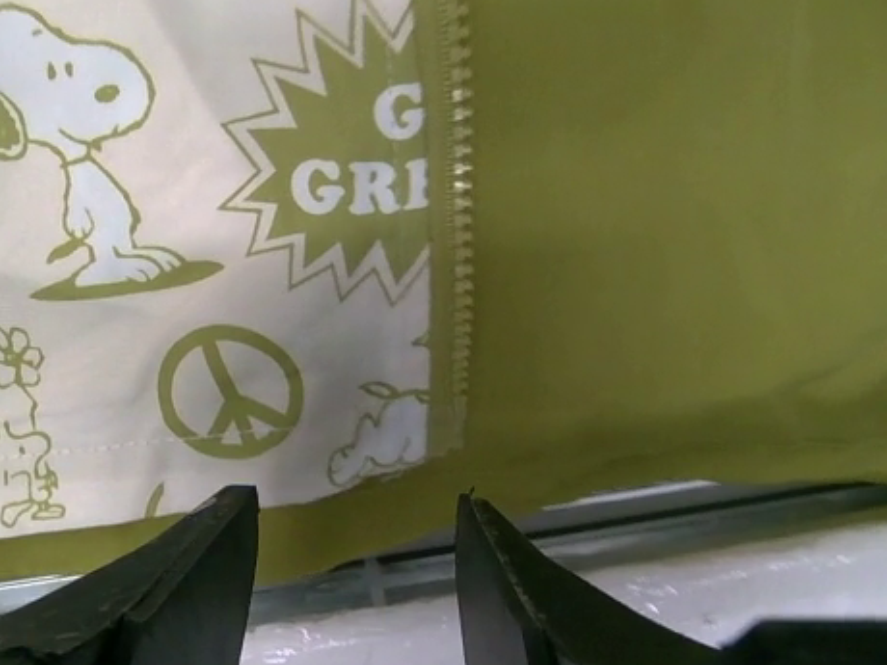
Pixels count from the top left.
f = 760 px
Is nudging the metal rail located at (633, 523) to the left in the camera frame the way to close the gap between it and the gripper? -> yes
To slide the metal rail located at (633, 523) until it touches the zipper tape located at (450, 205), which way, left or right, must the metal rail located at (633, 523) be pushed as seen in the image? -> left
